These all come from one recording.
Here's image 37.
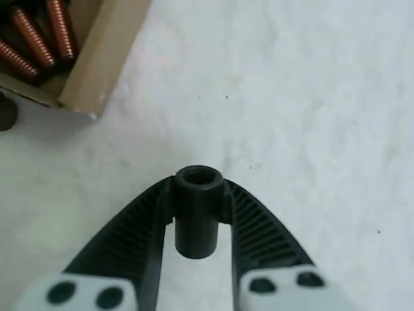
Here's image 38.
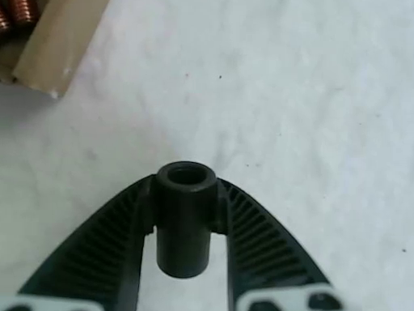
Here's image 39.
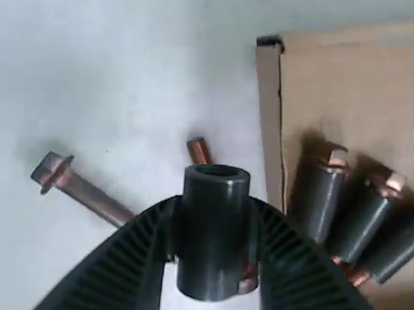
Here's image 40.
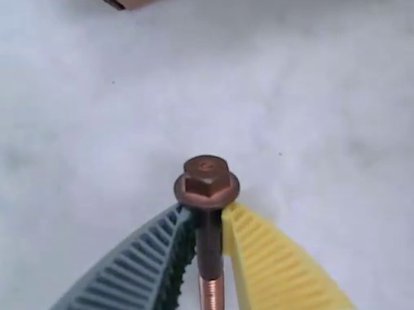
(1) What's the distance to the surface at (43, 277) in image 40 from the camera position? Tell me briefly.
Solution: 170 millimetres, roughly.
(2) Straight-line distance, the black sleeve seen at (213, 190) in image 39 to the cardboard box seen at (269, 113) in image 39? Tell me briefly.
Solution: Just about 72 millimetres.
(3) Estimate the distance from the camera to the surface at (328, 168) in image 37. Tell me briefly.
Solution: About 162 millimetres.
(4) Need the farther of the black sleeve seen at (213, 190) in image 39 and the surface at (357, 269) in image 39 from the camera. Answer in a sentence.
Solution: The surface at (357, 269) in image 39 sits farther back.
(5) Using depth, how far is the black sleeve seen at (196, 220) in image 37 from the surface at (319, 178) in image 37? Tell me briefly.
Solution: 78 millimetres or so.
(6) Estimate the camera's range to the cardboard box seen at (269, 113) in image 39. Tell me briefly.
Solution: Depth: 178 millimetres.
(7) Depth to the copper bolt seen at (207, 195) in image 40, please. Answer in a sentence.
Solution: That's 116 millimetres.
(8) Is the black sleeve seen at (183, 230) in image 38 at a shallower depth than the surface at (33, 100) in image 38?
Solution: yes
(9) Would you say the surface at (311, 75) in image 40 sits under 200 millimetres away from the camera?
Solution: yes
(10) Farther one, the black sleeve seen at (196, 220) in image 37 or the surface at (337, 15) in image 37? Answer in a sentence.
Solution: The farther one is the surface at (337, 15) in image 37.
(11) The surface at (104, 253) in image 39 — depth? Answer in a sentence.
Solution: The surface at (104, 253) in image 39 sits about 103 millimetres away.
